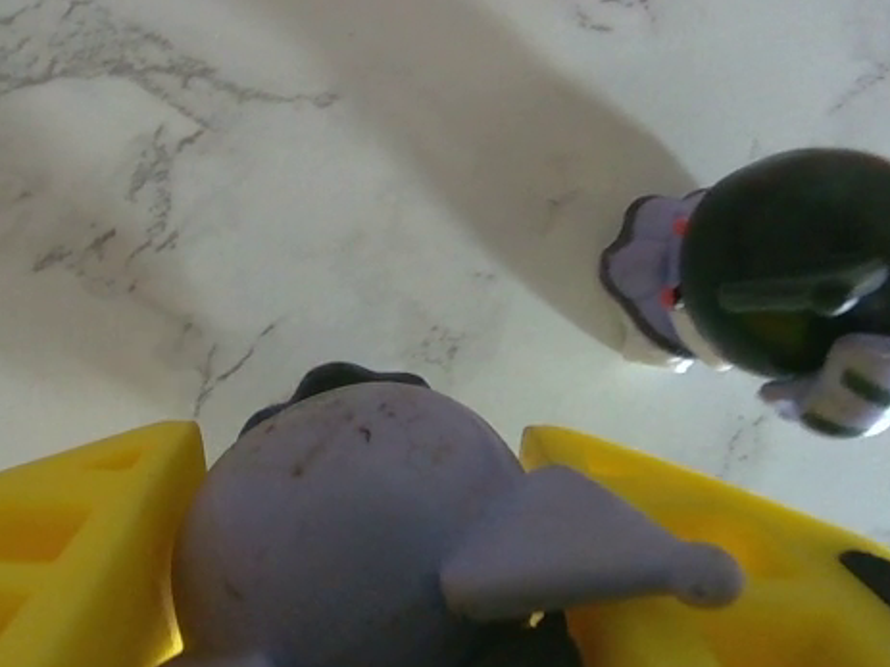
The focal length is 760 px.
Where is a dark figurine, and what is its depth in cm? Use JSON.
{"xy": [808, 273], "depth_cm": 8.5}
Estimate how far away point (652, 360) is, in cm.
12.8
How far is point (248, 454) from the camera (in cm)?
7.5
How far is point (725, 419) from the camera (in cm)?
13.6
